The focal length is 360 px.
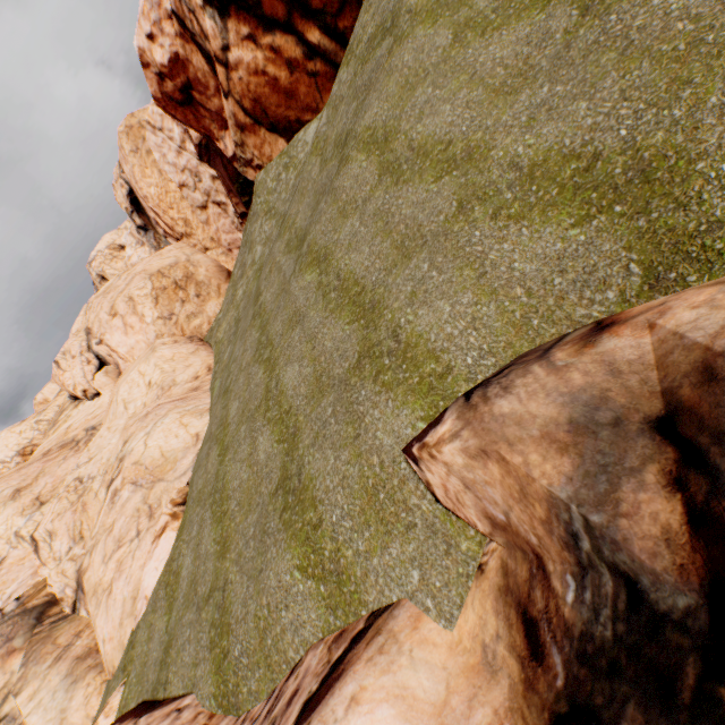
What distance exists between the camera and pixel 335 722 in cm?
348

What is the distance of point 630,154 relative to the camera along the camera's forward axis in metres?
4.02

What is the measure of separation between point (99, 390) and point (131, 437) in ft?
79.9

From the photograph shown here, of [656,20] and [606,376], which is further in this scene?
[656,20]

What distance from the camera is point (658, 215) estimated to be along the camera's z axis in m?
3.64

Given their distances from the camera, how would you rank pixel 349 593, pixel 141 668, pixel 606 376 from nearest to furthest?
pixel 606 376 < pixel 349 593 < pixel 141 668

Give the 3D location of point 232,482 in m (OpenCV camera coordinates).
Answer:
(-3.28, 3.02, 9.16)

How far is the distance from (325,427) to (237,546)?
3.49 m

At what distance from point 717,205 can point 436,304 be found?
3.15 m

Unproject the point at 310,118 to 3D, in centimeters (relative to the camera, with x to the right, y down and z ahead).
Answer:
(-309, -1464, 2173)

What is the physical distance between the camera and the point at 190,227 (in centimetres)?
6372

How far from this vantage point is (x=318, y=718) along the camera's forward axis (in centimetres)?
359

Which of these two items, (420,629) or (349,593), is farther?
(349,593)

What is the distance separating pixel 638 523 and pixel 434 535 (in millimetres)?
2418

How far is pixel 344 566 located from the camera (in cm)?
511

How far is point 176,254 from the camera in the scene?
35469 millimetres

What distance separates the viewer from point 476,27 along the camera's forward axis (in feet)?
23.9

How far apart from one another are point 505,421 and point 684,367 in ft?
4.45

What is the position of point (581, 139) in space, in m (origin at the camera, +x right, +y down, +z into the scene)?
(2.78, -2.82, 4.59)

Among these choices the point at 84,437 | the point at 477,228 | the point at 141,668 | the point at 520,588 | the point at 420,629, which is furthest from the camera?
the point at 84,437

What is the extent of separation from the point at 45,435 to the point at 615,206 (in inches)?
1911

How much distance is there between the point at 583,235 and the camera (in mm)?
4277

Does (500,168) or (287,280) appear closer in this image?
(500,168)
